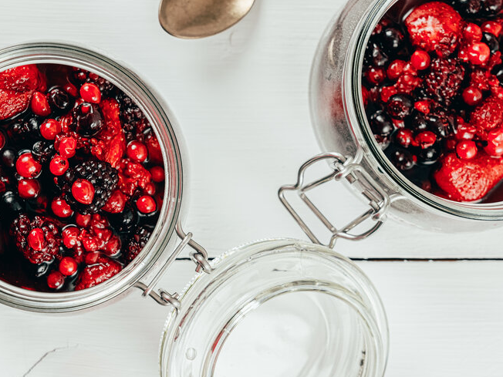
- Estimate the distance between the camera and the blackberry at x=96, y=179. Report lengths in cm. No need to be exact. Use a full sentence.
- From where the picture was taken, the blackberry at x=96, y=179 is about 30 cm away.
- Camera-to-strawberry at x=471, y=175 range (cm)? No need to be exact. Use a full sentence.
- In this image, the depth of the strawberry at x=471, y=175 is roughly 30 cm.
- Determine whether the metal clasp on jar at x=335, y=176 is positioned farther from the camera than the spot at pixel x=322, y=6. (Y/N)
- N.
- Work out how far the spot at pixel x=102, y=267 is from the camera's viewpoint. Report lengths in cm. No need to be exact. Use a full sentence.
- From the lens, the spot at pixel x=102, y=267 is about 31 cm away.
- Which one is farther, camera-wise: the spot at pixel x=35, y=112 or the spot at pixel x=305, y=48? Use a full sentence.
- Between the spot at pixel x=305, y=48 and the spot at pixel x=35, y=112, the one that lies farther from the camera is the spot at pixel x=305, y=48.
